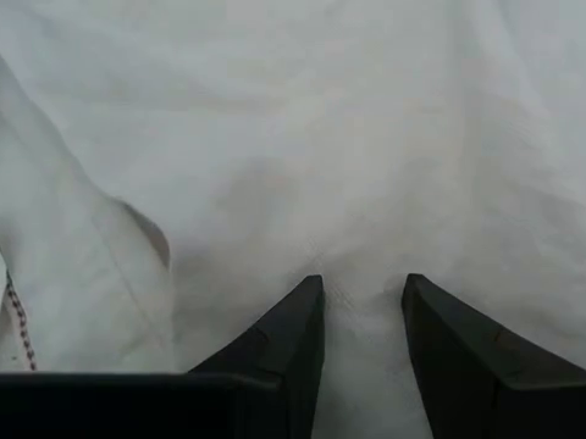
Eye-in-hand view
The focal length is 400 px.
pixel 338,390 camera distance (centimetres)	10
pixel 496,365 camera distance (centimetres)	6
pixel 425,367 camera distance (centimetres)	9
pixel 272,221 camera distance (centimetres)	11
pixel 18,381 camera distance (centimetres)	4
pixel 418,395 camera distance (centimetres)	10
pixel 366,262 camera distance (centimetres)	11
